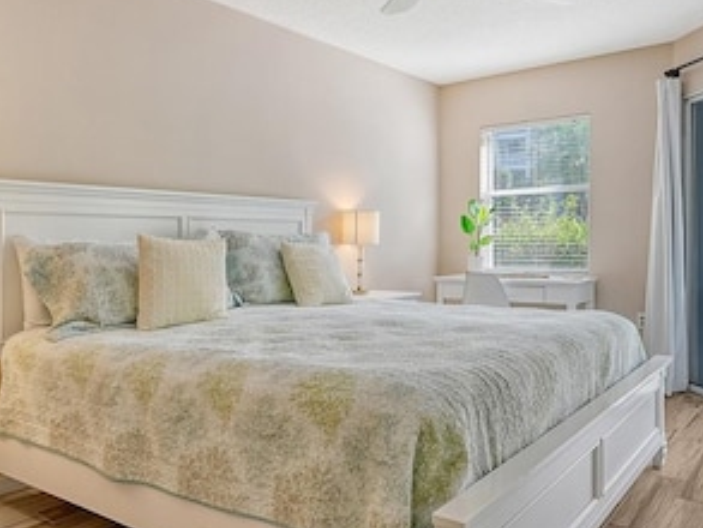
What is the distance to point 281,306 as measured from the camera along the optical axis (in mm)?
3530

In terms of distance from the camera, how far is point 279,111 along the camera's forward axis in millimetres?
4311

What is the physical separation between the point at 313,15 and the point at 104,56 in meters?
1.38

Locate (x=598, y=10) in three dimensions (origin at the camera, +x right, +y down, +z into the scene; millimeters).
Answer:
(1567, -1606, 3947)

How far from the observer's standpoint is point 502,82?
5516 mm

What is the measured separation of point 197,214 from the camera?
12.1ft

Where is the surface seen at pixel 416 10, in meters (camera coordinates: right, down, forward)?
(0.41, -1.60, 3.95)

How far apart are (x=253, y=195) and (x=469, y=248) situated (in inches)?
94.0

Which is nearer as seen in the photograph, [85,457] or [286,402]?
[286,402]

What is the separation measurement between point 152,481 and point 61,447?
55 cm

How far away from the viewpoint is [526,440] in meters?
1.98

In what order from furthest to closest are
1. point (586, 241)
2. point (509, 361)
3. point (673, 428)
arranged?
point (586, 241) → point (673, 428) → point (509, 361)

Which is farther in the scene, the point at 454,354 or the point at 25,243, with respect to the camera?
the point at 25,243

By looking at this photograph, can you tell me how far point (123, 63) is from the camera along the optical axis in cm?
338

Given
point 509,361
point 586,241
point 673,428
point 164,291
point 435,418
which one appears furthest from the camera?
point 586,241

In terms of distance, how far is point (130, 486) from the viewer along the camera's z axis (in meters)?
2.21

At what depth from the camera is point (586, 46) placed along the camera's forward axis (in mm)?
4731

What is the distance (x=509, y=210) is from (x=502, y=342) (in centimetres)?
356

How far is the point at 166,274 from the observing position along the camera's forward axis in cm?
283

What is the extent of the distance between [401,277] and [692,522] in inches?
127

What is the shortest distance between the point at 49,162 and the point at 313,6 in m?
1.82

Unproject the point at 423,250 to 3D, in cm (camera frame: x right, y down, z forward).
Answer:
(66, -13, 577)
